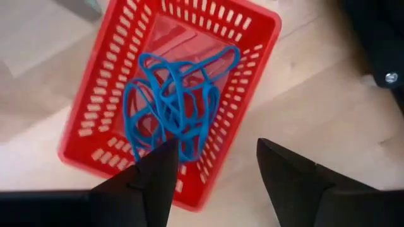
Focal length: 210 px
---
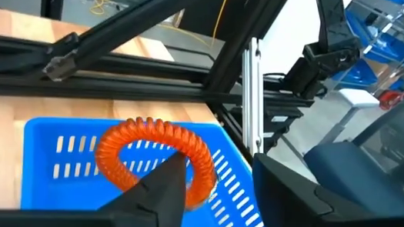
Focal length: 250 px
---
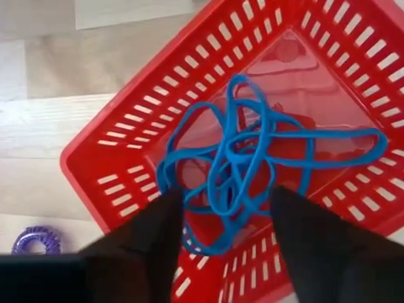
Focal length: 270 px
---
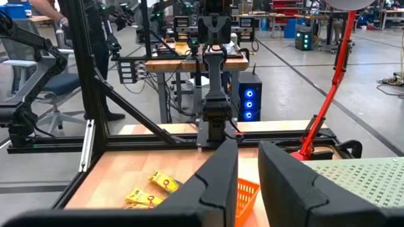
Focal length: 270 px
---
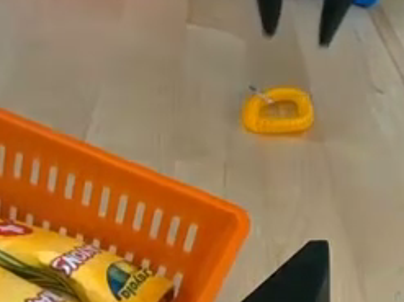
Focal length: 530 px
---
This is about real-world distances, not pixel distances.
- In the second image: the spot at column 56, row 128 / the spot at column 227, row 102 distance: 0.262 m
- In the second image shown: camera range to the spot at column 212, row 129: 0.233 m
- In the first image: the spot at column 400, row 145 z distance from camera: 0.212 m
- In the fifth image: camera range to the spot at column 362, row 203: 0.313 m
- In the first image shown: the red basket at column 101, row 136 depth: 0.180 m
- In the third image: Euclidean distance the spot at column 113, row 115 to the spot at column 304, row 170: 0.106 m
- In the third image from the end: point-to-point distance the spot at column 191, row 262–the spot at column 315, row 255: 0.099 m
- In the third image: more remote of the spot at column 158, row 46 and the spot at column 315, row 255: The spot at column 158, row 46
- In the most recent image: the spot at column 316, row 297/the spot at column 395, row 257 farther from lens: The spot at column 395, row 257
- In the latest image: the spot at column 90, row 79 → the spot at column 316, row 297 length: 0.317 m
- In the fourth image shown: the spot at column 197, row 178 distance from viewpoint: 0.073 m
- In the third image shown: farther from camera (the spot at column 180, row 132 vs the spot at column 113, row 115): The spot at column 180, row 132
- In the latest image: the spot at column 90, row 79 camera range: 0.373 m
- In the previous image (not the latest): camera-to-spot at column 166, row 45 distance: 2.144 m
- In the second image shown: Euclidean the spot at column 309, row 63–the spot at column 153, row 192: 0.498 m
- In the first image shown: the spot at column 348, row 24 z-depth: 0.197 m
